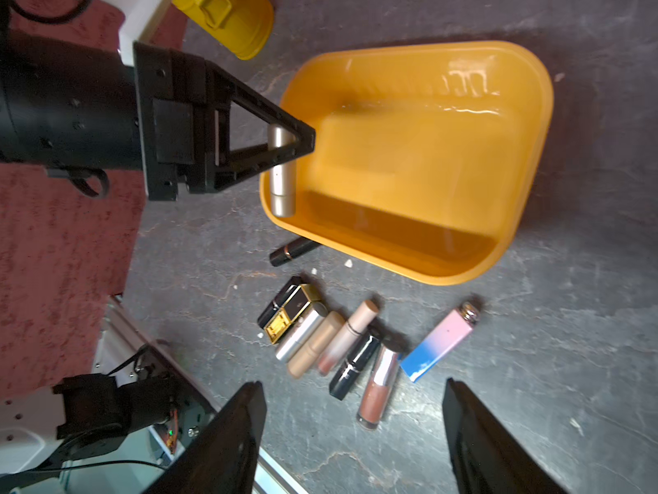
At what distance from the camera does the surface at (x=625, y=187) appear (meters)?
It's about 0.182 m away.

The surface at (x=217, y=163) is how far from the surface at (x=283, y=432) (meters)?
0.307 m

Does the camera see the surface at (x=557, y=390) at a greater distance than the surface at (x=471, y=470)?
Yes

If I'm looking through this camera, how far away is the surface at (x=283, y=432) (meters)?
Maybe 0.341 m.

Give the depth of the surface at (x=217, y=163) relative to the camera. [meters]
The camera is 0.164 m from the surface at (x=217, y=163).

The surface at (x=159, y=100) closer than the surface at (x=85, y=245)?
Yes

